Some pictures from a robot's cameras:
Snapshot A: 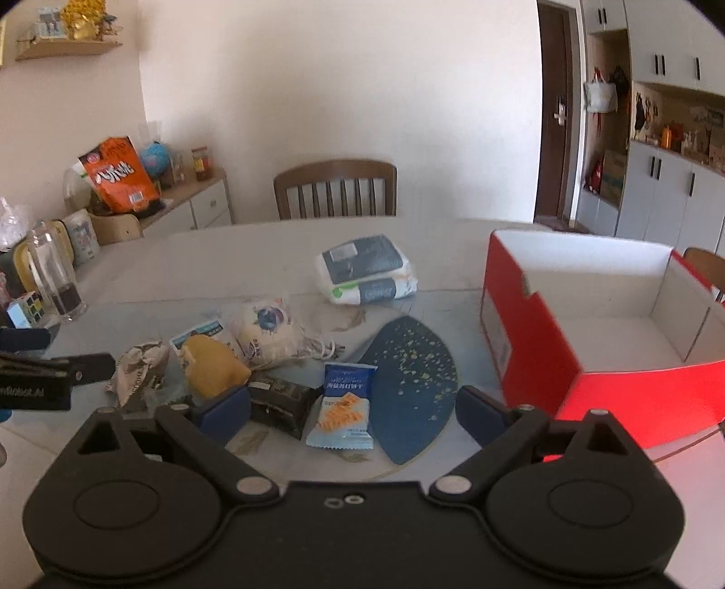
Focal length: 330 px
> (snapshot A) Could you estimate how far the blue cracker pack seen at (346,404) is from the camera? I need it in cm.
27.0 cm.
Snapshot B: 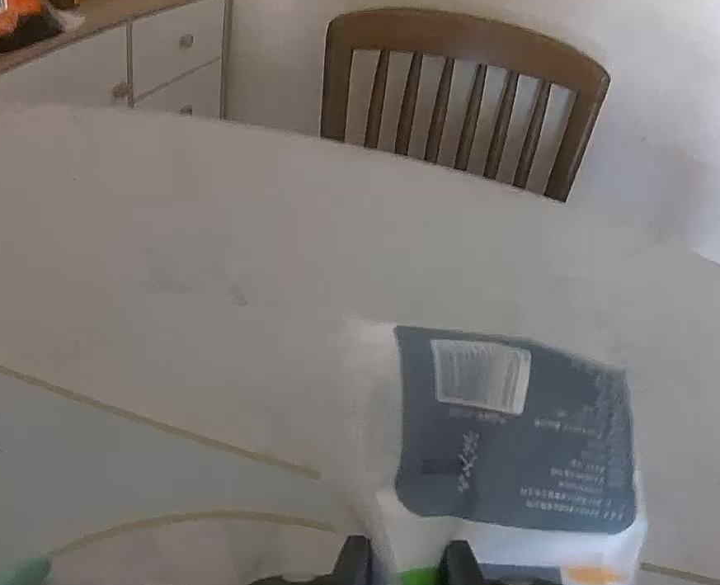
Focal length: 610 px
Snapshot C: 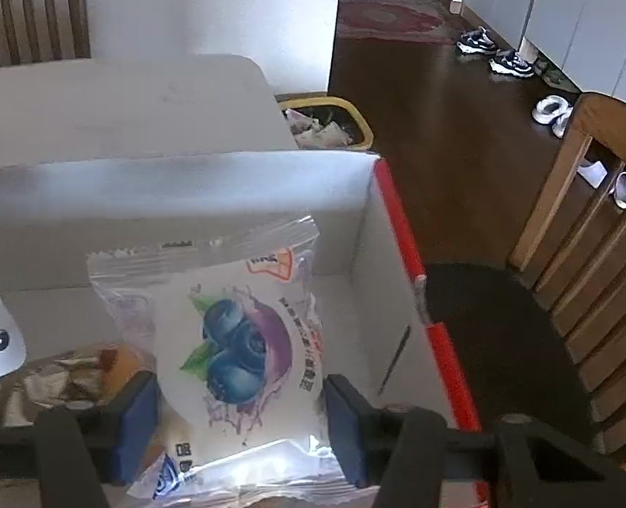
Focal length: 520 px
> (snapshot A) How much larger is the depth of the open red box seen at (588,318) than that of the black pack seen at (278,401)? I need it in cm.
9.7 cm.
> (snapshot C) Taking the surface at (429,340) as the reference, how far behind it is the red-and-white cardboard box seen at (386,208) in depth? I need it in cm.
5.6 cm.
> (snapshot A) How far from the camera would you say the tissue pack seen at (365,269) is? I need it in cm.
41.6 cm.
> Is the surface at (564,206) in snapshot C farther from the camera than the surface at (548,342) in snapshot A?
Yes.
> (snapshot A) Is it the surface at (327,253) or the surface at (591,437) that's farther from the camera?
The surface at (327,253).
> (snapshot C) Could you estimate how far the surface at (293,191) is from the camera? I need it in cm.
32.4 cm.
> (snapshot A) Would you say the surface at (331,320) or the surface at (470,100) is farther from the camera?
The surface at (470,100).
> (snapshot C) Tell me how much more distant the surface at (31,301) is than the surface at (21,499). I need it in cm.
9.6 cm.
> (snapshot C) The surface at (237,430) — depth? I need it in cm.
13.0 cm.
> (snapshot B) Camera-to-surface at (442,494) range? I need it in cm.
13.2 cm.
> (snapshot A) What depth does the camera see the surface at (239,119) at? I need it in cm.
112.2 cm.
